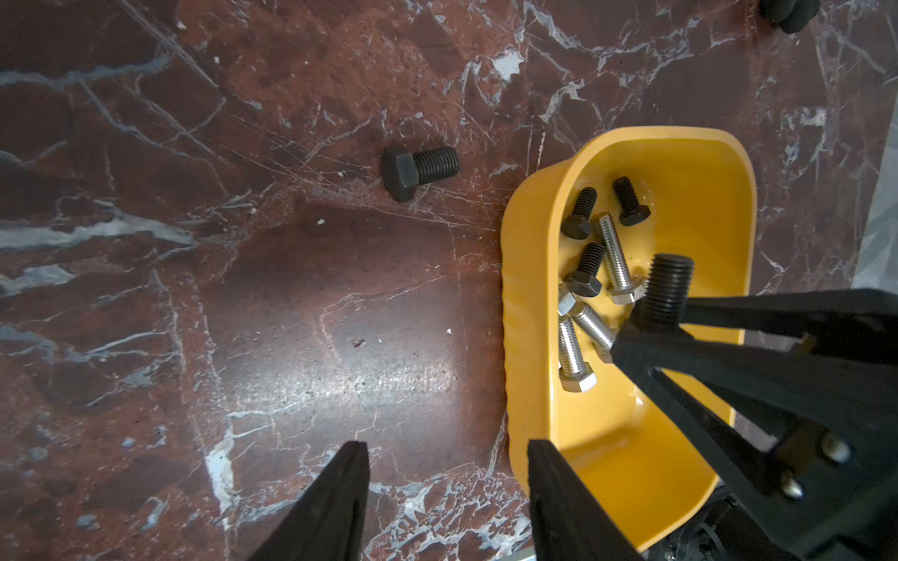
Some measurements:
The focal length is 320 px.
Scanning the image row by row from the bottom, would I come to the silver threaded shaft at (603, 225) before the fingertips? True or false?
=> False
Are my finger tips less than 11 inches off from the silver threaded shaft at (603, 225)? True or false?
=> True
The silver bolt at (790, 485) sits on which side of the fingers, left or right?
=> right
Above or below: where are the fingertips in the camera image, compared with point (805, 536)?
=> Above
